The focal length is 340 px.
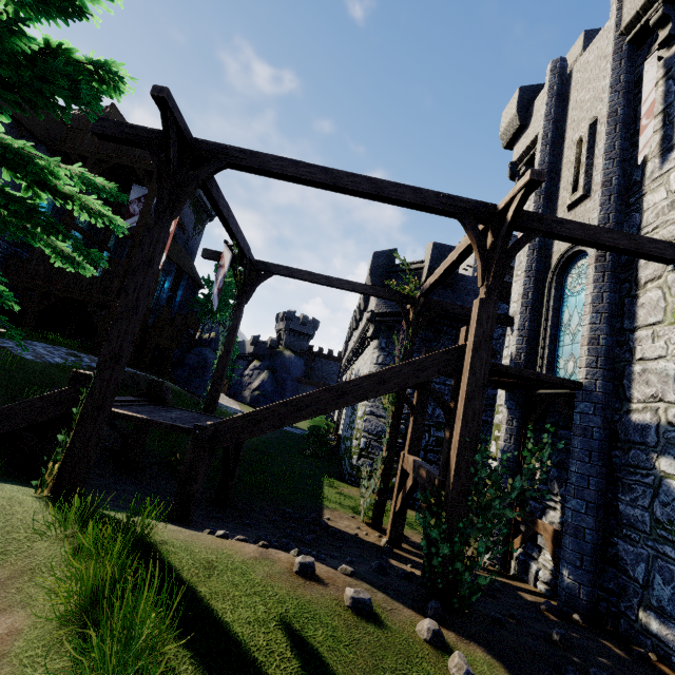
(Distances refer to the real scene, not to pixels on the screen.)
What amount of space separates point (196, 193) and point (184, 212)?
2969 mm

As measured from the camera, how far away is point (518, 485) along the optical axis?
215 inches

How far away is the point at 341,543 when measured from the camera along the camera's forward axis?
27.9ft

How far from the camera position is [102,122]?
6402mm

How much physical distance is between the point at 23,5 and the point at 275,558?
257 inches

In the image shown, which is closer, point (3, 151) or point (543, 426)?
point (3, 151)

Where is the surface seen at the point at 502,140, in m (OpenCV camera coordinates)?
(7.16, -8.53, 14.63)

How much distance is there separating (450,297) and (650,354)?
9156mm

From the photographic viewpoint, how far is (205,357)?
38.2m

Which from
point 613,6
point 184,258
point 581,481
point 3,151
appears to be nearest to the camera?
point 3,151

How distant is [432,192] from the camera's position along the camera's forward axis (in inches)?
252

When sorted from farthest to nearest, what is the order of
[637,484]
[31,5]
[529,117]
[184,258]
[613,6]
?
[184,258] → [529,117] → [613,6] → [637,484] → [31,5]

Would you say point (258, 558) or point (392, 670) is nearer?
point (392, 670)

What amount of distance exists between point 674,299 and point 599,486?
3851mm

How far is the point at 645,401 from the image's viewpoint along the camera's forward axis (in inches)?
252

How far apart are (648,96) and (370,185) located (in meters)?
7.07

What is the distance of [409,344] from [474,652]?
846 centimetres

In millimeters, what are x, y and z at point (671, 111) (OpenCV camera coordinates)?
(7217, -4891, 7297)

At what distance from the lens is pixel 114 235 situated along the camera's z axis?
87.3 ft

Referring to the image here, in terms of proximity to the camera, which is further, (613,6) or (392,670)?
(613,6)

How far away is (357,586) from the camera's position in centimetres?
458

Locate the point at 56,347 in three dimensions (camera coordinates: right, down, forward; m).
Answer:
(-12.11, 0.43, 14.55)

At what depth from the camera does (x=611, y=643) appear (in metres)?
5.40
